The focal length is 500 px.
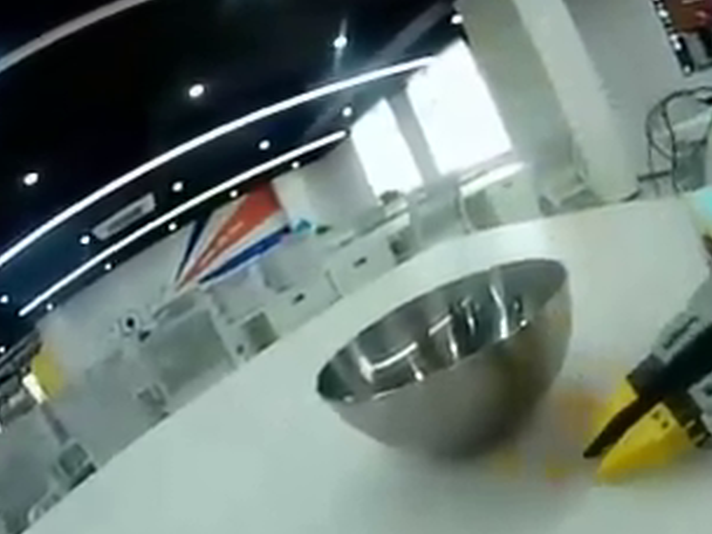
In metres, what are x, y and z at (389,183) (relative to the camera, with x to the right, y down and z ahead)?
(0.372, -0.982, 5.853)

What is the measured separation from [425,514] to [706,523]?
174mm

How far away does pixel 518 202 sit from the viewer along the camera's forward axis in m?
3.132

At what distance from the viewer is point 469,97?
488.0 cm

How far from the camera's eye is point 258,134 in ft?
18.998

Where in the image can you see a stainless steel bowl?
[446, 350]

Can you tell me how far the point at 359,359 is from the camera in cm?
39.7

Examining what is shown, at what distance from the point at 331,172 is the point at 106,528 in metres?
5.867

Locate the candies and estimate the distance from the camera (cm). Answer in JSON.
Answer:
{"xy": [537, 460], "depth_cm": 27.2}

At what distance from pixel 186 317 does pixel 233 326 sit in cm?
26.0

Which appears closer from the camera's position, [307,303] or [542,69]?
[307,303]

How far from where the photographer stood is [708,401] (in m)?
0.185

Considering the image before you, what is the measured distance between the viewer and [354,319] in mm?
992

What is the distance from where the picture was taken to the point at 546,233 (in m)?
0.927

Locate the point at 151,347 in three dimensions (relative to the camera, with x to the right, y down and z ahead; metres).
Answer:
(-1.015, 0.338, 2.248)

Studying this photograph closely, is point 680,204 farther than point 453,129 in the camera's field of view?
No

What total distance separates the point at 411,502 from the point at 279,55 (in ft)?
15.394

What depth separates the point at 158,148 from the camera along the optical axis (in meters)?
4.925

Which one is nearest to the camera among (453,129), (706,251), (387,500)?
(706,251)
